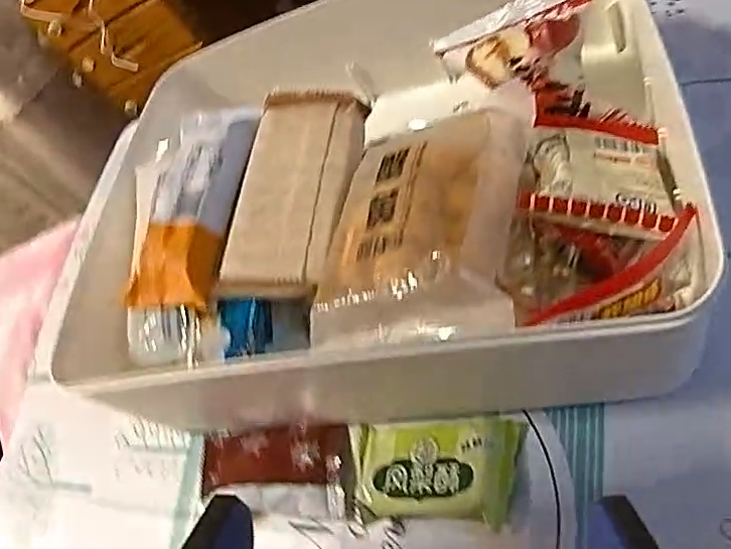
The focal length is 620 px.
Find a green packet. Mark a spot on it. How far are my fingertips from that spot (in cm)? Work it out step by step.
Where the fingertips would meet: at (422, 510), depth ~ 12.9 cm
Green packet: at (414, 469), depth ~ 25.9 cm
Ahead = object depth - fingertip depth = 25.9 - 12.9 = 13.0 cm
Right of the fingertips ~ -0.2 cm
Down from the fingertips ~ 1.9 cm
Straight-line distance = sqrt(ahead**2 + right**2 + down**2) = sqrt(13.0**2 + (-0.2)**2 + 1.9**2) = 13.1 cm
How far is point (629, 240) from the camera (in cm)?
23.7
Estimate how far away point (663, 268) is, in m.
0.198
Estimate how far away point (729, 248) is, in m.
0.257
